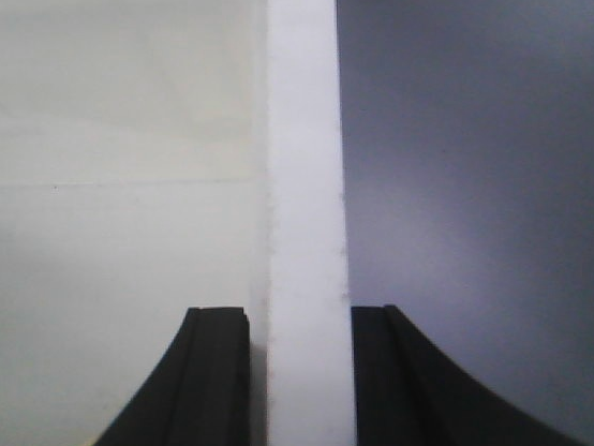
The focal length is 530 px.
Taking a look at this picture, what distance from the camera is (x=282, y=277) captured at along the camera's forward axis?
0.10m

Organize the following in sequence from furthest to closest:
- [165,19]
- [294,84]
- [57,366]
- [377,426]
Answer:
[57,366] > [165,19] > [294,84] > [377,426]

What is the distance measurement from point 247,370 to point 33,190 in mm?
288

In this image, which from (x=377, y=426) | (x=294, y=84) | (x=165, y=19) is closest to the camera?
(x=377, y=426)

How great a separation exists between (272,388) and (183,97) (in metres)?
0.20

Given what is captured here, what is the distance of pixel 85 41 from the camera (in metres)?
0.21

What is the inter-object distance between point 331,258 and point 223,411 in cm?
3.2

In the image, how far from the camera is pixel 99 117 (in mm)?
268

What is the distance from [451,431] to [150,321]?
259 mm

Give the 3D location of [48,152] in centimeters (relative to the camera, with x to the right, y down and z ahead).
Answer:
(-14.1, -4.0, 30.0)

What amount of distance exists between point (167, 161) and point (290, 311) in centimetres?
23.3

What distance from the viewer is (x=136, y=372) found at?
29.8cm

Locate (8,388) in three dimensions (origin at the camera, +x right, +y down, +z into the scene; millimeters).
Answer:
(-163, 94, 304)

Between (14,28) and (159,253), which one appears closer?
(14,28)

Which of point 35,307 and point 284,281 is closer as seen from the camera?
point 284,281

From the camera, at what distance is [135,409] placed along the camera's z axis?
8.2 cm

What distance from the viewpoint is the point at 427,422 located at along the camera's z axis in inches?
3.05

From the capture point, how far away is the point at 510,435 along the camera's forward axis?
0.07m

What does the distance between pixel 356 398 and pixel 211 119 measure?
0.21 m

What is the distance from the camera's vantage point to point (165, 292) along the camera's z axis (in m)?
0.31

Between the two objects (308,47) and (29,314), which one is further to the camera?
(29,314)

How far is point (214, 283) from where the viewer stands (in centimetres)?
30.8

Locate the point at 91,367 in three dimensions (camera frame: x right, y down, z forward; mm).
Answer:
(-116, 81, 304)
